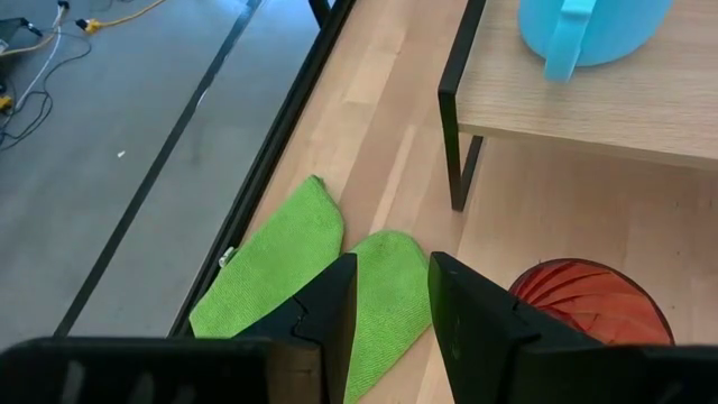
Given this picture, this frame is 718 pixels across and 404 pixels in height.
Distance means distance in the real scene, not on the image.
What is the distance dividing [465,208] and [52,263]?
84.40 inches

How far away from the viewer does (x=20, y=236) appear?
1.887m

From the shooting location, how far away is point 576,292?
0.836 ft

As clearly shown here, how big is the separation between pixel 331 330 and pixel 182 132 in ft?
6.985

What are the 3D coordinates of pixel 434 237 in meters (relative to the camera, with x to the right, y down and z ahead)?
(0.075, 0.032, 0.377)

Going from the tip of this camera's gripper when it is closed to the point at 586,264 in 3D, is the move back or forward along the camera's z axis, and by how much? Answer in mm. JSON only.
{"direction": "forward", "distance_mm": 112}

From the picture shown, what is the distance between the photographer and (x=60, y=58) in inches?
101.78

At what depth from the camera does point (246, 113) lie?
1865 mm

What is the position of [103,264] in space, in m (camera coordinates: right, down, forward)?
(-1.202, 0.271, 1.672)

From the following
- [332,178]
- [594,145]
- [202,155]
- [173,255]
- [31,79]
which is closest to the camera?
[594,145]

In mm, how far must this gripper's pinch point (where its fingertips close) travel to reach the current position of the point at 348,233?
294

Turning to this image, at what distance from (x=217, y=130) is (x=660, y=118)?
75.46 inches

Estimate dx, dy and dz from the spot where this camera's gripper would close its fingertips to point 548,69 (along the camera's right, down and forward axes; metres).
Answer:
(0.097, -0.098, 0.098)

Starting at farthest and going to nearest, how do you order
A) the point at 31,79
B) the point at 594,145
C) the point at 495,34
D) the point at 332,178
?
the point at 31,79 > the point at 332,178 > the point at 495,34 > the point at 594,145

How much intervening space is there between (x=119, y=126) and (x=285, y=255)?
7.228 ft

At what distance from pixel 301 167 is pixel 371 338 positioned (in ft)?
0.744

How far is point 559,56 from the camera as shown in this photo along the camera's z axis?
19.6 centimetres

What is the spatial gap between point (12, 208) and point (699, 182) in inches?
110.42

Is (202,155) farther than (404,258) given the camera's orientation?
Yes

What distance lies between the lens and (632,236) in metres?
0.331

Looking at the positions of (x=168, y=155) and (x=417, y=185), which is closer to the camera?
(x=417, y=185)

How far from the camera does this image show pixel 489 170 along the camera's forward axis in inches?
15.50

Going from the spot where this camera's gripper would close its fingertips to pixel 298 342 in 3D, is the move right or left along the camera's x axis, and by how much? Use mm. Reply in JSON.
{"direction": "left", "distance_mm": 20}

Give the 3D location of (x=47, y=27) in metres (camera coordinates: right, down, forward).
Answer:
(-2.456, -1.394, 2.809)

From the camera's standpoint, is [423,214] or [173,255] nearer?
[423,214]

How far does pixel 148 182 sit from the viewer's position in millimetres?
1830

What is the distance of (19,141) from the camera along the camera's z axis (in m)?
2.254
